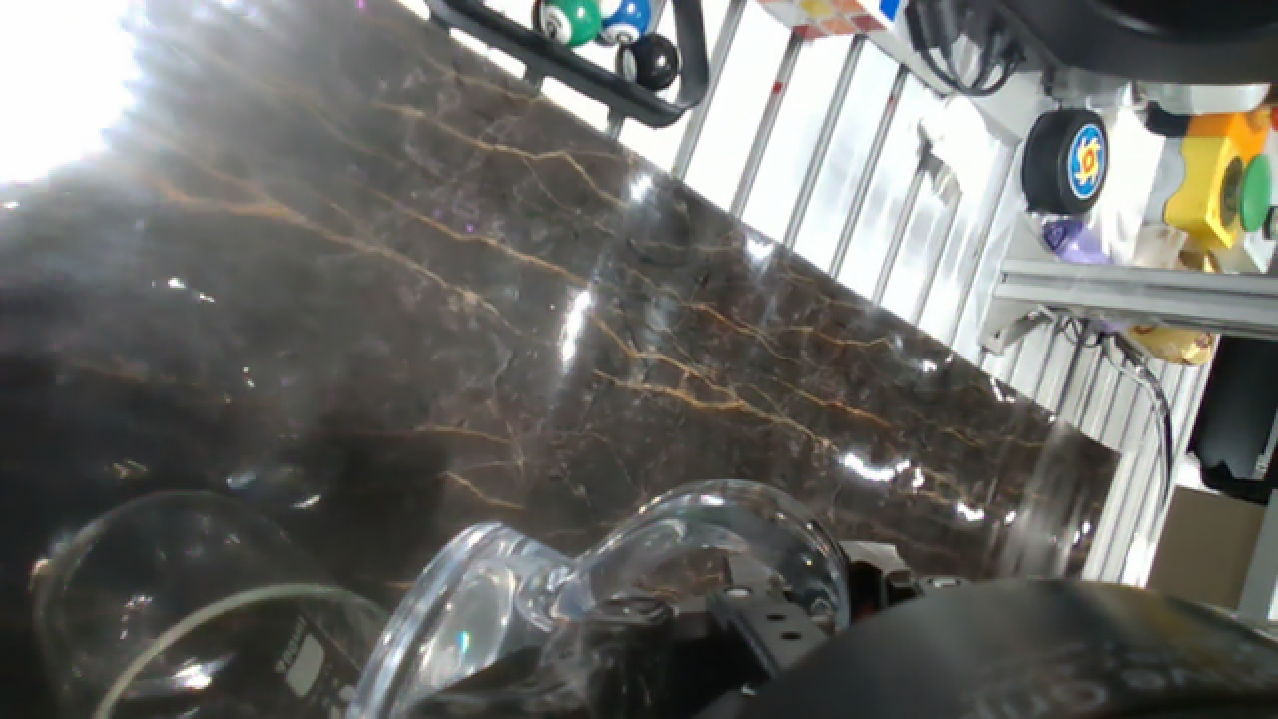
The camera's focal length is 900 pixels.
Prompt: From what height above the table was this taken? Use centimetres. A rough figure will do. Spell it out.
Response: thirty-four centimetres

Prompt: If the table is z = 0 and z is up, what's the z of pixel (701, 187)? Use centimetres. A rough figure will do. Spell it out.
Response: zero centimetres

